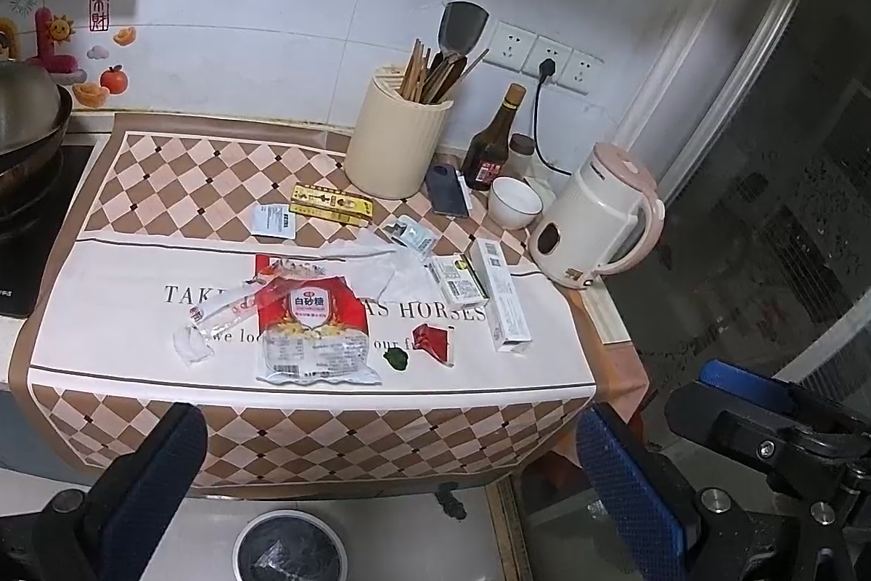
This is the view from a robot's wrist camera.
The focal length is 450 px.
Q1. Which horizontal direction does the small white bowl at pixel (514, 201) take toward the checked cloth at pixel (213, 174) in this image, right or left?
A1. Left

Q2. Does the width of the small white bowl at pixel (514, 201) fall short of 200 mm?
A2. Yes

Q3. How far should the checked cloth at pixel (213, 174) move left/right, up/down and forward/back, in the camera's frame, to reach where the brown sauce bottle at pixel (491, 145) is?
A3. Right: 492 mm / up: 80 mm / forward: 122 mm

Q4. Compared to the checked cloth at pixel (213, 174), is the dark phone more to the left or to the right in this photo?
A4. Right

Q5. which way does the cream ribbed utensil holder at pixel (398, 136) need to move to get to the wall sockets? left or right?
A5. Right

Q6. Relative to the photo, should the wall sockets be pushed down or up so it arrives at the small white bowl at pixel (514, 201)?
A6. Down

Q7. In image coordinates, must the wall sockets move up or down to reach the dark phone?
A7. Down

